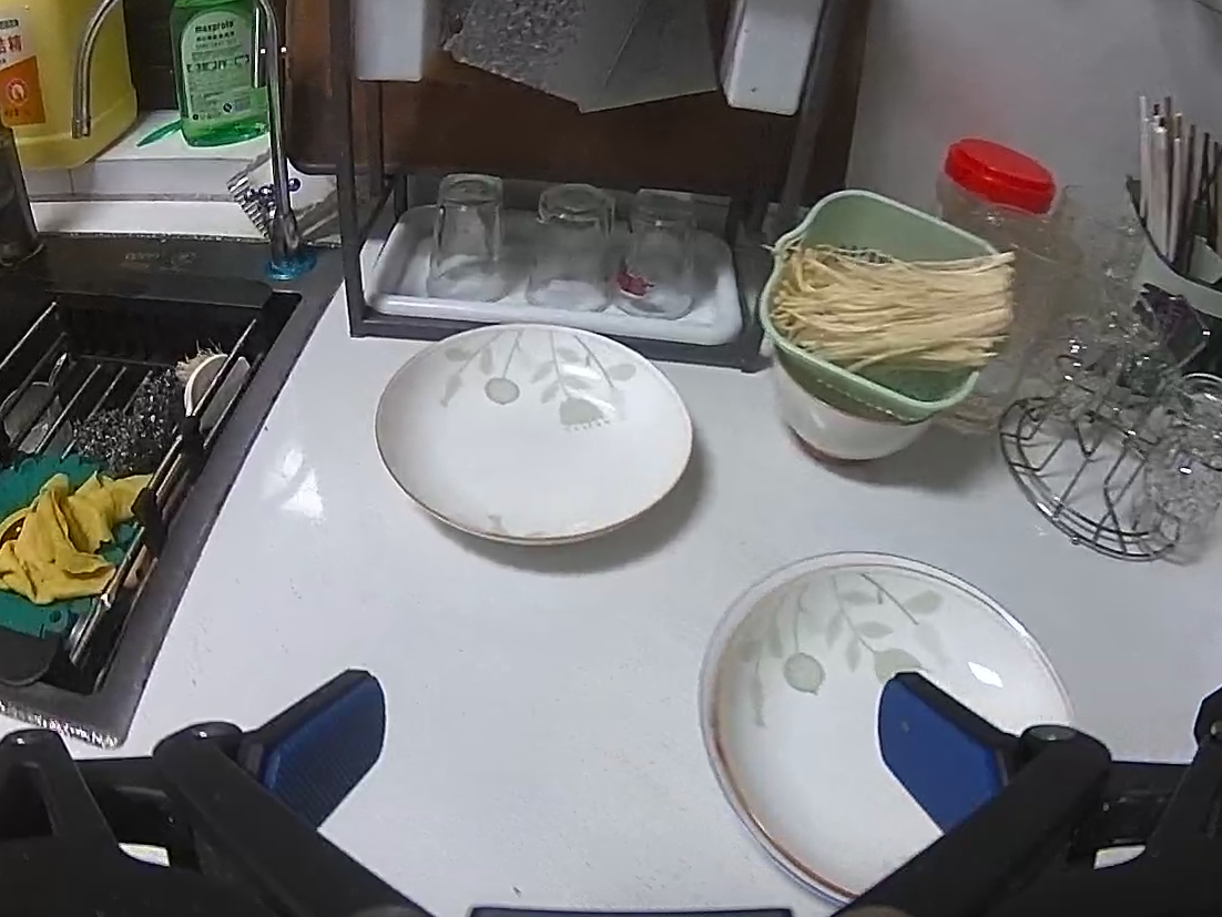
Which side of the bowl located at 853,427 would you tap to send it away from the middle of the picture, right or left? Left
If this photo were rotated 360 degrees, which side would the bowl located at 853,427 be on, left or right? Right
